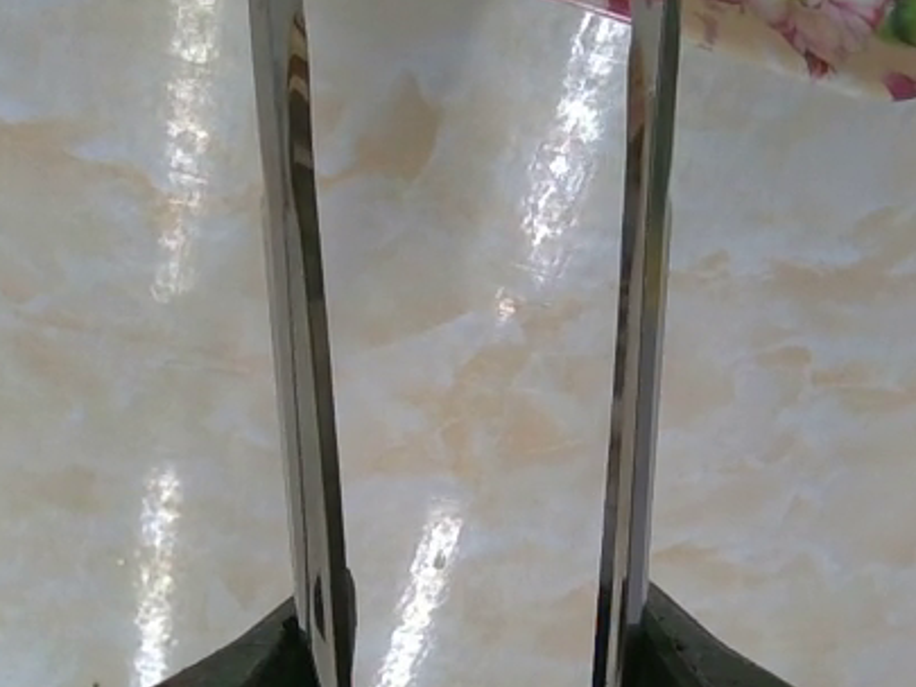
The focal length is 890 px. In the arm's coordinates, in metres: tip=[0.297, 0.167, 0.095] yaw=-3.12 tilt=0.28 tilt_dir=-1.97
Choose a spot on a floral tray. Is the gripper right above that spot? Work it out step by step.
Floral tray: pixel (878, 5)
Going straight down, the gripper lands at: (446, 354)
Offset right in the image ≈ 0.087 m
Offset up in the image ≈ 0.078 m
Image right, in the arm's axes = (cos(yaw), sin(yaw)) = (cos(-3.12), sin(-3.12)) = (-1.000, -0.022)
Image up, in the arm's axes = (-sin(yaw), cos(yaw)) = (0.022, -1.000)
Move = offset right * image right + offset up * image up = 0.087 * (-1.000, -0.022) + 0.078 * (0.022, -1.000) = (-0.085, -0.080) m
Goal = tip + move = (0.297, 0.167) + (-0.085, -0.080) = (0.212, 0.087) m
Length of the move = sqrt((-0.085)^2 + (-0.080)^2) = 0.117 m
Lined up (within 0.02 m)? 0.117 >= 0.02, so no
